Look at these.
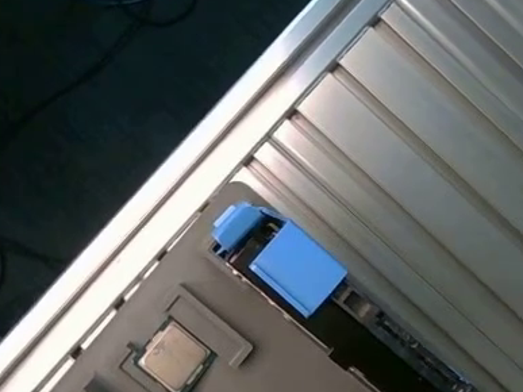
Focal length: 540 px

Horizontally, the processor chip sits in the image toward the left.
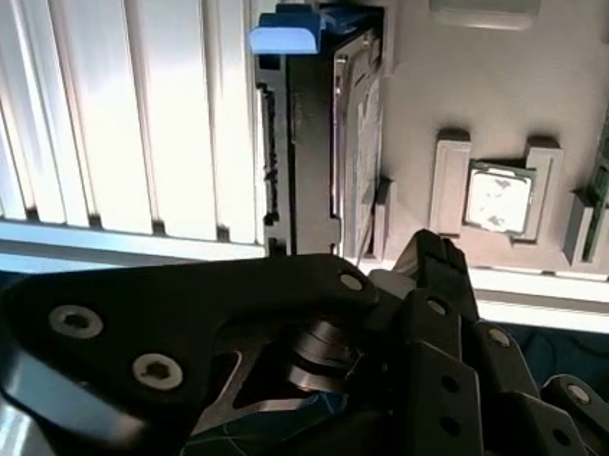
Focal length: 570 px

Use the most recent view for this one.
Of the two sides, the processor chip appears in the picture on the right.
